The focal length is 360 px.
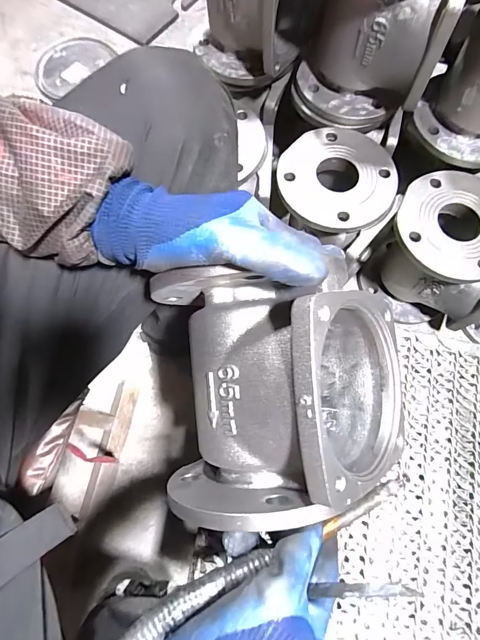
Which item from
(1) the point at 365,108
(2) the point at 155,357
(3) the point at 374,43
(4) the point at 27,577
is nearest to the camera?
(4) the point at 27,577

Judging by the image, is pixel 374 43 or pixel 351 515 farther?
pixel 374 43

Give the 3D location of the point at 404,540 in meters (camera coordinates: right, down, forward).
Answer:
(0.188, 0.252, 0.393)

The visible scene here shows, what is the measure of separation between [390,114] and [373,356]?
461 millimetres

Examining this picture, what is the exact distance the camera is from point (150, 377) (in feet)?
2.183

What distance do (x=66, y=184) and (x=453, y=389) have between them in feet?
1.530

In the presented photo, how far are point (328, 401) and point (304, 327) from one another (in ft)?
0.514

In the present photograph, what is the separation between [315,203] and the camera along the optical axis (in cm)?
54.8

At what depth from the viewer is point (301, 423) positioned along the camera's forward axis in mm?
232

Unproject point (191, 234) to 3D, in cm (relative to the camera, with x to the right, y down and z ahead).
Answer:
(-3.1, -5.4, 23.8)

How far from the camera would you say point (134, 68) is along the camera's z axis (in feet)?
0.902

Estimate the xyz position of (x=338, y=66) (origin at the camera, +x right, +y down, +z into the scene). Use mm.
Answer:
(144, -368, 546)

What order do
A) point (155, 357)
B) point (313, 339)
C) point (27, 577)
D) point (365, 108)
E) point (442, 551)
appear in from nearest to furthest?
point (313, 339) < point (27, 577) < point (442, 551) < point (365, 108) < point (155, 357)

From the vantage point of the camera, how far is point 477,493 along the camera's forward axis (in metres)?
0.407

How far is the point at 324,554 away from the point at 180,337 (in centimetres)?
33.6

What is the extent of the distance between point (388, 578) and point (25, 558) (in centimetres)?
36.1

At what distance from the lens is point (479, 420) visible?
43.2cm

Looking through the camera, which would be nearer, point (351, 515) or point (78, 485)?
point (351, 515)

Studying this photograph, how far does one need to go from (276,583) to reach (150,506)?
1.443 ft

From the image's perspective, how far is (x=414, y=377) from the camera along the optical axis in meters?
0.453

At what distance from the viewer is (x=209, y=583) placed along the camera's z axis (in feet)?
0.781

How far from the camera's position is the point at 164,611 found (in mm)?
230

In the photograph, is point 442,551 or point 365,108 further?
point 365,108
